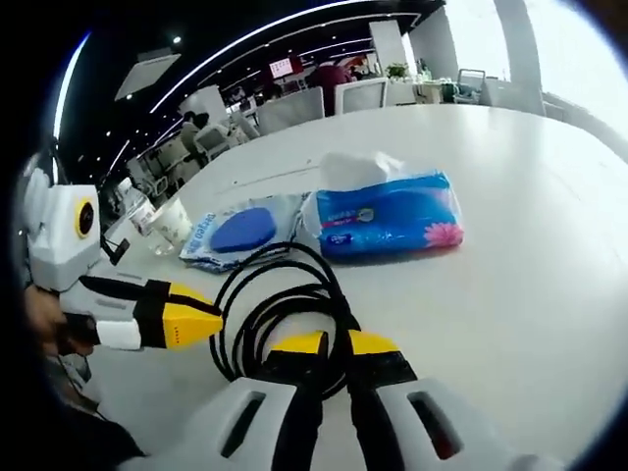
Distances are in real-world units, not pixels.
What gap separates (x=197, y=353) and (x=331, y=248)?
0.180 metres

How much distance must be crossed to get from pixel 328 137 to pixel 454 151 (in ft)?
1.175

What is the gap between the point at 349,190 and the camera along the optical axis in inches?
7.69

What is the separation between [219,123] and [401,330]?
3529mm

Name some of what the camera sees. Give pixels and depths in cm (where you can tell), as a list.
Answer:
- blue tissue pack (388, 216): 19.4 cm
- white tabletop (510, 285)

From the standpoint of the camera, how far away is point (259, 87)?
2.903m

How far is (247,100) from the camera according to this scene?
306.7 centimetres

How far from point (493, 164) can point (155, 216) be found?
61.1cm

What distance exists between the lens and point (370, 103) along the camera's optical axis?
3.584 ft

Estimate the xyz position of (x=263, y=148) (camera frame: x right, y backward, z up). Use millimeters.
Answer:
(-255, -687, 335)

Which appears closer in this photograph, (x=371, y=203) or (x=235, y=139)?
(x=371, y=203)

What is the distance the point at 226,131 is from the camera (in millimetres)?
2635

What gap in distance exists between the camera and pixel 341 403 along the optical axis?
0.358 ft

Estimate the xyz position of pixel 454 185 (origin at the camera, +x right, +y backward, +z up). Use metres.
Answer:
(0.170, -0.247, 0.074)

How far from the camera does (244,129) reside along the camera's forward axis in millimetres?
3172

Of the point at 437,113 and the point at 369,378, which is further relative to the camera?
the point at 437,113

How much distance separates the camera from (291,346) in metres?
0.089

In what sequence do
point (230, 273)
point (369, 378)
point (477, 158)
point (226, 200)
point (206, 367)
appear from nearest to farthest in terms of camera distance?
1. point (369, 378)
2. point (206, 367)
3. point (230, 273)
4. point (477, 158)
5. point (226, 200)
